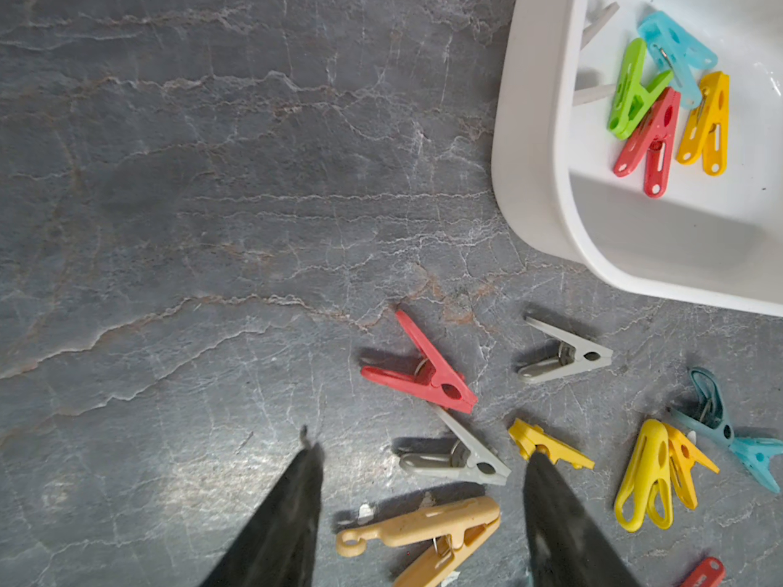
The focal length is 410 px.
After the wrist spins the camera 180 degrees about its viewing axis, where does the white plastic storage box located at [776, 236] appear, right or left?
left
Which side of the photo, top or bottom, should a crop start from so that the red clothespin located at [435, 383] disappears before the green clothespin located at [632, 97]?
bottom
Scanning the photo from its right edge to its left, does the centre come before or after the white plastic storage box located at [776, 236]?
after
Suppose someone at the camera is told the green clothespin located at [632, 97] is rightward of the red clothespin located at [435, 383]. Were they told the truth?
yes
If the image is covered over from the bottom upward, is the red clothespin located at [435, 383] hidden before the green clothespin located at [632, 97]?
yes
